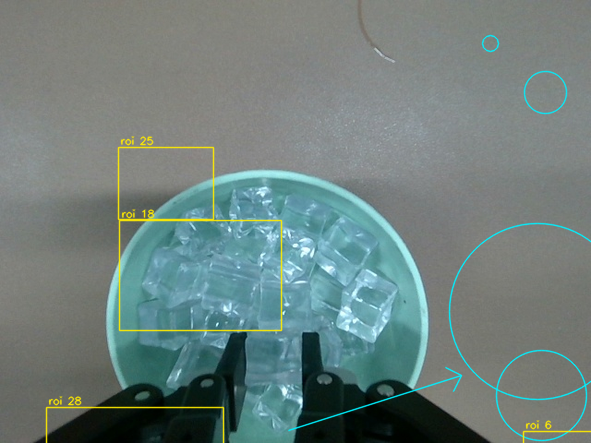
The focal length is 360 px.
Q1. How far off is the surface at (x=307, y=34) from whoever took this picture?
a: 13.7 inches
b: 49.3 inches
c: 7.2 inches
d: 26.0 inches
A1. c

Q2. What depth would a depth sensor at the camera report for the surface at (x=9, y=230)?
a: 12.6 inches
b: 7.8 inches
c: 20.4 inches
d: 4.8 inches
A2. b

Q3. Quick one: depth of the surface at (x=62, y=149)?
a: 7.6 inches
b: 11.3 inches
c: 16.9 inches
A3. a

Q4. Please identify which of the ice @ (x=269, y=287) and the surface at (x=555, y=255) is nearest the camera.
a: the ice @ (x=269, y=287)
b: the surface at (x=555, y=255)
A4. a

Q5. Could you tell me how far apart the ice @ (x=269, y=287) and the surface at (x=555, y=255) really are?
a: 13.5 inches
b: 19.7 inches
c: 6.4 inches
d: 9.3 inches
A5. c

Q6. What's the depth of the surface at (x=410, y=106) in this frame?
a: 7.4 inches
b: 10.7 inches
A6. a

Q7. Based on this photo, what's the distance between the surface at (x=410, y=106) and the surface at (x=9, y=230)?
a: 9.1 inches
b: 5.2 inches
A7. a

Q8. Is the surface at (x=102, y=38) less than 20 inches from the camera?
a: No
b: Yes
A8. b

